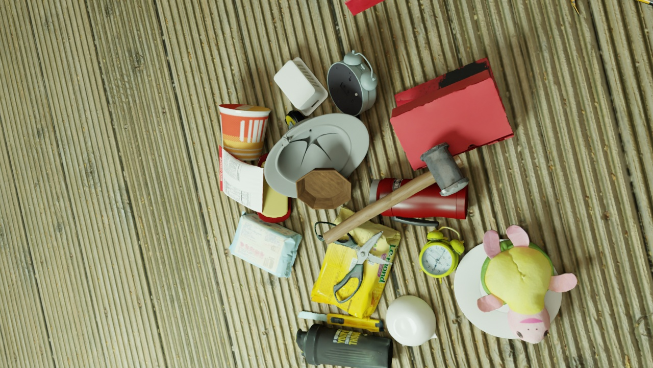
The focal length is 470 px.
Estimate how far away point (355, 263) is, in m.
1.051
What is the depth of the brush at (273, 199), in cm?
114.6
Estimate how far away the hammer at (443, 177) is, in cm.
96.1
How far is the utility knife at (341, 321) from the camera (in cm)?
114.1
